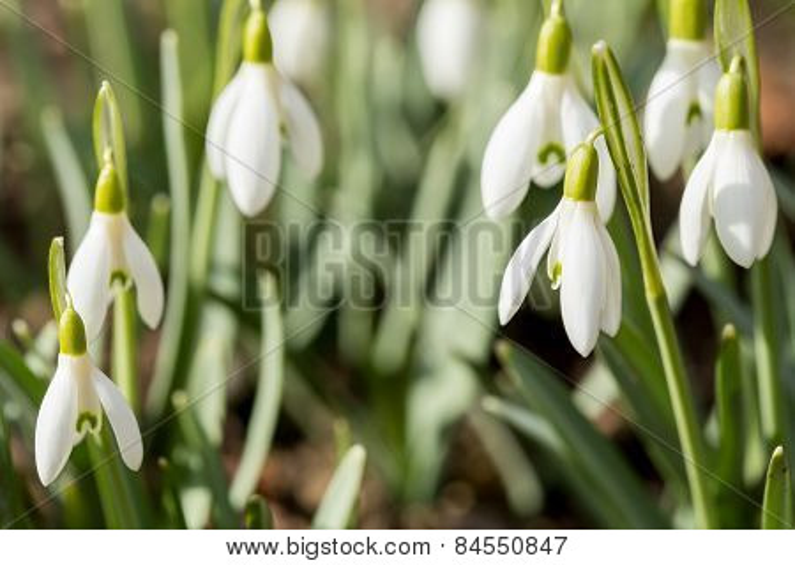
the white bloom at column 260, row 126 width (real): 1.6 centimeters
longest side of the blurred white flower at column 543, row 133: 2.6 centimeters
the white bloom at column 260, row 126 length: 2.8 centimeters
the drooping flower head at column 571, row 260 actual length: 2.5 centimeters
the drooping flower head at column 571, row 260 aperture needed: 1.3 centimeters
